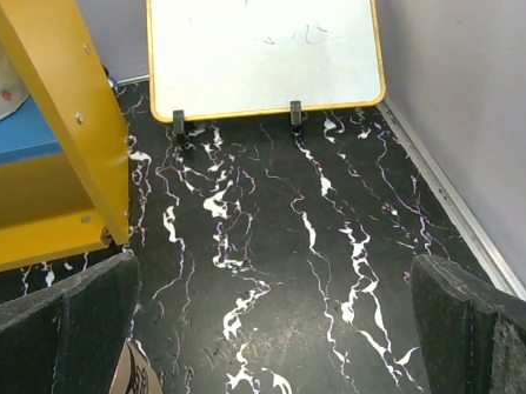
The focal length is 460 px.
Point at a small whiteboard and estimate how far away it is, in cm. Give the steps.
Location: (254, 38)
Opposite edges: (149, 47), (376, 30)
Size in the image = sqrt((376 - 149)^2 + (47 - 30)^2) = 228 px
Physical size: about 29.5 cm
Distance from the camera = focal length * physical size / size in the image = 460 * 29.5 / 228 = 59.5 cm
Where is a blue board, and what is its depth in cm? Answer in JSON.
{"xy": [19, 138], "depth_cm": 38.5}
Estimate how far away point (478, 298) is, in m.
0.102
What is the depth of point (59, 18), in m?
0.417
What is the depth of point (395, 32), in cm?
62.0
